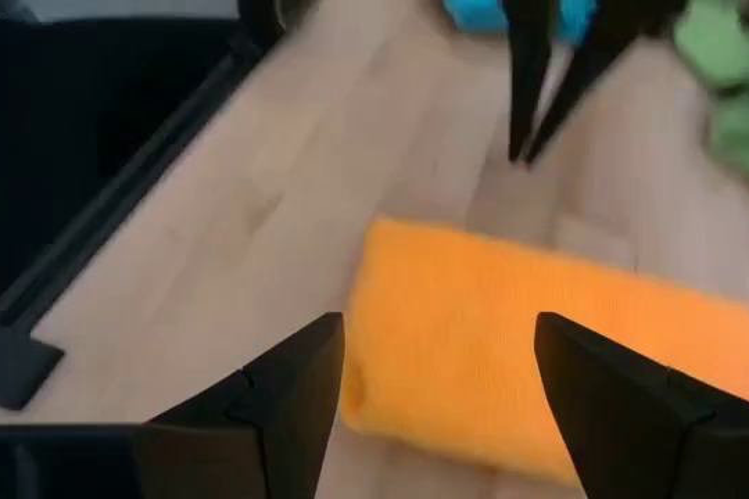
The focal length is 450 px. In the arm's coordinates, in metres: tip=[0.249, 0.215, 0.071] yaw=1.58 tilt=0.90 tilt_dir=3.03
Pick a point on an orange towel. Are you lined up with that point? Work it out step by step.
Orange towel: pixel (443, 388)
Spot straight below the gripper: (411, 383)
Gap right in the image ≈ 0.011 m
Gap up in the image ≈ -0.002 m
Image right, in the arm's axes = (cos(yaw), sin(yaw)) = (cos(1.58), sin(1.58)) = (-0.009, 1.000)
Image up, in the arm's axes = (-sin(yaw), cos(yaw)) = (-1.000, -0.009)
Move = gap right × image right + gap up × image up = 0.011 × (-0.009, 1.000) + (-0.002) × (-1.000, -0.009) = (0.002, 0.011) m
New position = tip + move = (0.249, 0.215) + (0.002, 0.011) = (0.251, 0.226) m
Length of the move = √(0.002² + 0.011²) = 0.011 m
Lined up (within 0.02 m)? 0.011 < 0.02, so yes
